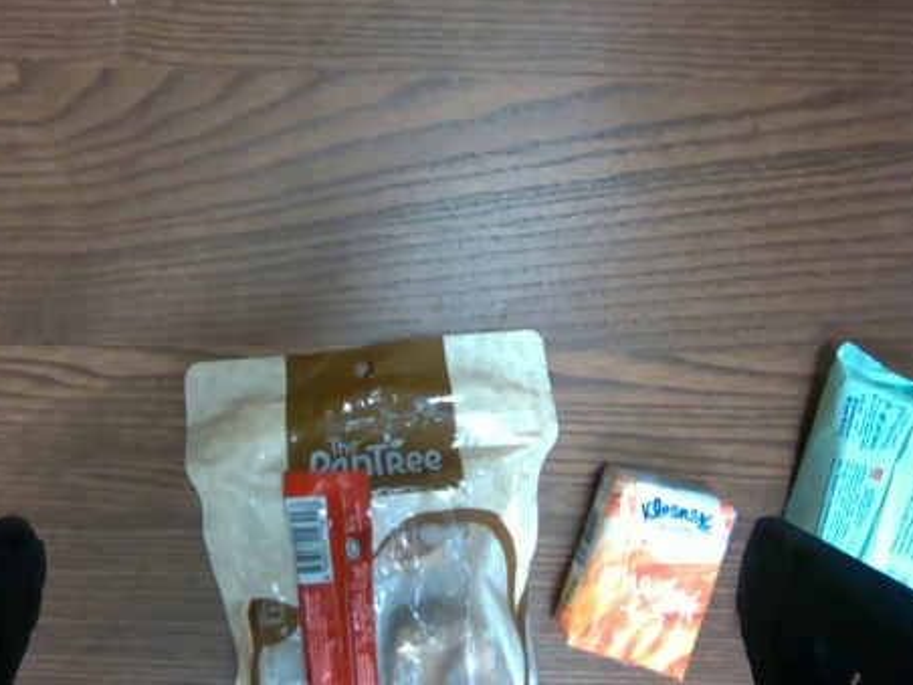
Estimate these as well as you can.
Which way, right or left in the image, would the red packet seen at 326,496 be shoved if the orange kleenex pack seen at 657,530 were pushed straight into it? Left
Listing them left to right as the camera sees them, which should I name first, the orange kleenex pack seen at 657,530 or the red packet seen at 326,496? The red packet
